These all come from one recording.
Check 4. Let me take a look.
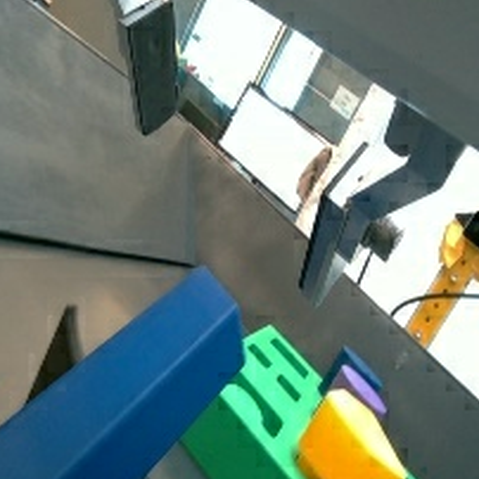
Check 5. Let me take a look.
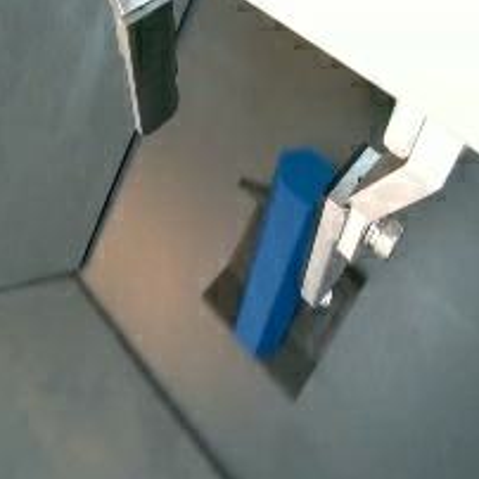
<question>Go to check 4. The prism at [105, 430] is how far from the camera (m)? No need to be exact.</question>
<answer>0.13 m or so.</answer>
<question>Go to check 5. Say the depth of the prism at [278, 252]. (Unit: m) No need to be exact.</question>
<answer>Approximately 0.28 m.</answer>
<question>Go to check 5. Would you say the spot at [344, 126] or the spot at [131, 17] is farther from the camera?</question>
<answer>the spot at [344, 126]</answer>
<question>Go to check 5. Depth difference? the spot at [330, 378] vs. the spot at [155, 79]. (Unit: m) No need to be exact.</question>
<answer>The spot at [330, 378] sits 0.22 m further back.</answer>
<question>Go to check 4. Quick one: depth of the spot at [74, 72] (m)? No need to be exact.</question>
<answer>About 0.45 m.</answer>
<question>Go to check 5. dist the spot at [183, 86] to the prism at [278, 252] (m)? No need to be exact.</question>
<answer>Around 0.22 m, point to point.</answer>
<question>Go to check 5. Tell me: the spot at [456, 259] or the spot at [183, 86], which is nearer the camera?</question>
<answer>The spot at [456, 259], it seems.</answer>
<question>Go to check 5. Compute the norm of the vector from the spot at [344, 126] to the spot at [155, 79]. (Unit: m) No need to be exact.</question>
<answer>Best guess: 0.25 m.</answer>
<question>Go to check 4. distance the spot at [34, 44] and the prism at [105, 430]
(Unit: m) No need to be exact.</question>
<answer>Straight line: 0.39 m.</answer>
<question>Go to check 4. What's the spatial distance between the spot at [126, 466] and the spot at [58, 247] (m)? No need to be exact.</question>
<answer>The distance is about 0.30 m.</answer>
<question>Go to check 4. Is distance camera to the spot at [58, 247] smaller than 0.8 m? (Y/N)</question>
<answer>Y</answer>
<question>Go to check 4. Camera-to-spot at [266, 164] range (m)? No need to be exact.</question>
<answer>Estimated at 1.68 m.</answer>
